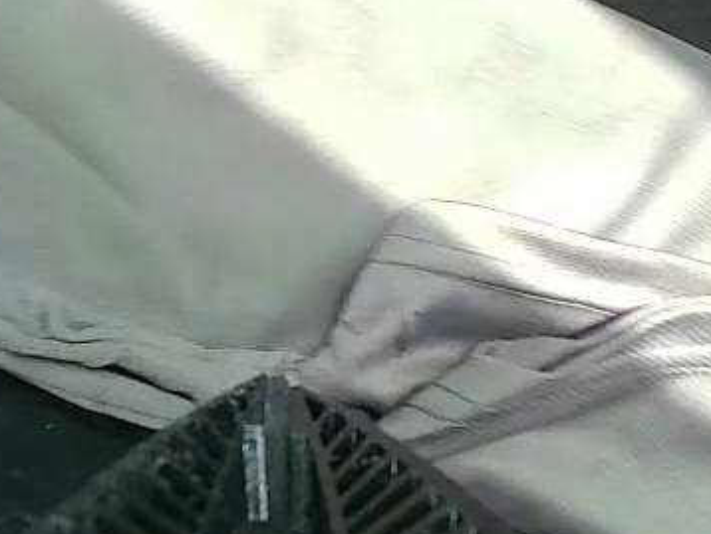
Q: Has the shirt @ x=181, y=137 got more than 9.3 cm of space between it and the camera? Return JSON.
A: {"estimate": true}
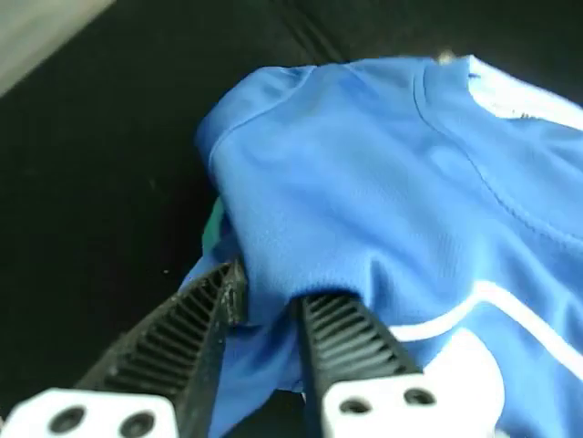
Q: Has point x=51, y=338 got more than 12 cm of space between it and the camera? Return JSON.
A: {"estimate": true}
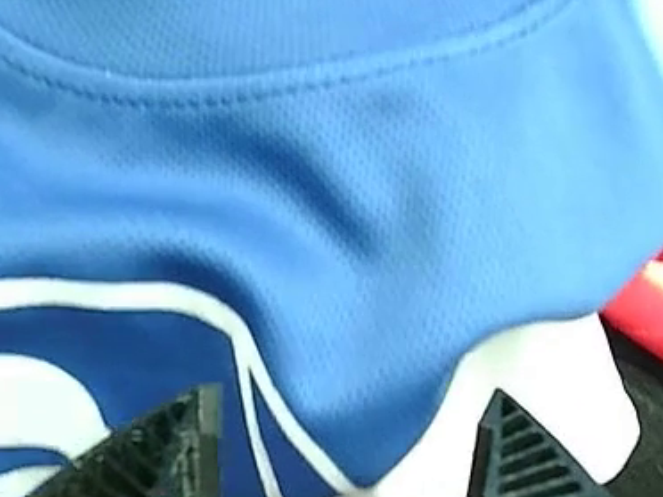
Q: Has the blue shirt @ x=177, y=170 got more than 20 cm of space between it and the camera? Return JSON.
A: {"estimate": false}
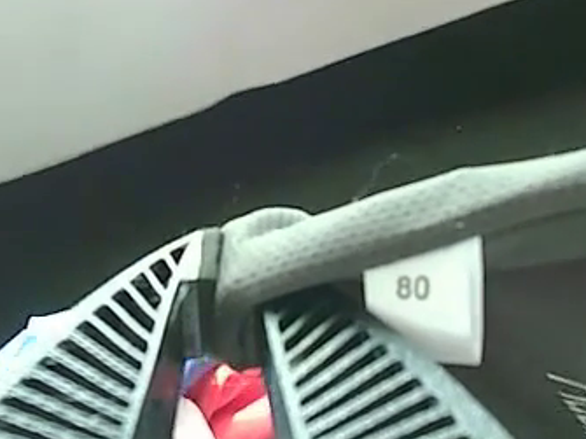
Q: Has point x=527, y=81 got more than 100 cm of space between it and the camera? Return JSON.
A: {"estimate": false}
